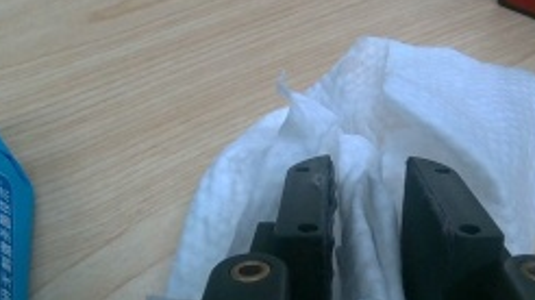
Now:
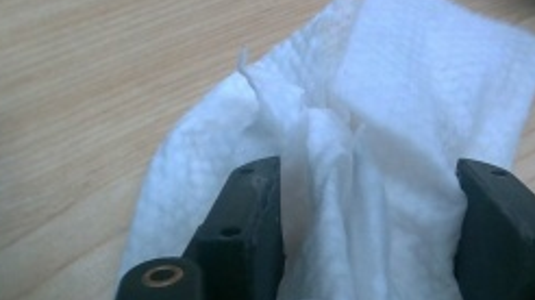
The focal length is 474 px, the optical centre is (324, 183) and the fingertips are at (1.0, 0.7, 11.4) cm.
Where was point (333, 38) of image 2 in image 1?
[360, 76]
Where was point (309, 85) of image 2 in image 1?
[340, 116]
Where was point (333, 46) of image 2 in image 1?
[361, 84]
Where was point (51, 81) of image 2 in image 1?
[104, 121]
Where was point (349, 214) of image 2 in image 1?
[372, 227]
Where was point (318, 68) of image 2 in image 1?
[346, 104]
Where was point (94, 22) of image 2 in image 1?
[141, 68]
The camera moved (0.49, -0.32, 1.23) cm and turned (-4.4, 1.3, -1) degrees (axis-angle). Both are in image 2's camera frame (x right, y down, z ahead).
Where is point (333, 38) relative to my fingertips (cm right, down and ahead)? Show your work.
In image 1: (360, 76)
Lens distortion: small
With the camera's turn undone = (360, 76) rotated by (4.4, -1.3, 1) degrees = (352, 38)
Disparity in x = 352 - 333 = 19 px
Pixels from centre = 352 - 324 = 28 px
Depth = (focal length * move right - pixels from centre * move ahead) / disparity = (474 * 0.49 - 28 * 1.23) / 19 = (232.26 - 34.44) / 19 = 197.82 / 19 = 10.4 cm
Right of the camera = (x - centre x) * depth / focal length = (333 - 324) * 10.4 / 474 = 0.2 cm
Down from the camera = (y - centre y) * depth / focal length = (38 - 183) * 10.4 / 474 = -3.2 cm
Offset = (right, down, depth) - fingertips = (0.2, -3.2, 10.4) - (1.0, 0.7, 11.4) = (-0.8, -3.9, -1.0) cm
If I closed now, would that point be between the fingertips? no
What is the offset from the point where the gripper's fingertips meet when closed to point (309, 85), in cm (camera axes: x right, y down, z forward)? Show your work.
In image 1: (340, 116)
Lens distortion: small
With the camera's turn undone = (340, 116) rotated by (4.4, -1.3, 1) degrees = (331, 79)
Disparity in x = 331 - 309 = 22 px
Pixels from centre = 331 - 324 = 7 px
Depth = (focal length * move right - pixels from centre * move ahead) / disparity = (474 * 0.49 - 7 * 1.23) / 22 = (232.26 - 8.61) / 22 = 223.65 / 22 = 10.2 cm
Right of the camera = (x - centre x) * depth / focal length = (309 - 324) * 10.2 / 474 = -0.3 cm
Down from the camera = (y - centre y) * depth / focal length = (85 - 183) * 10.2 / 474 = -2.1 cm
Offset = (right, down, depth) - fingertips = (-0.3, -2.1, 10.2) - (1.0, 0.7, 11.4) = (-1.3, -2.8, -1.2) cm
If I closed now, would that point be between the fingertips? no
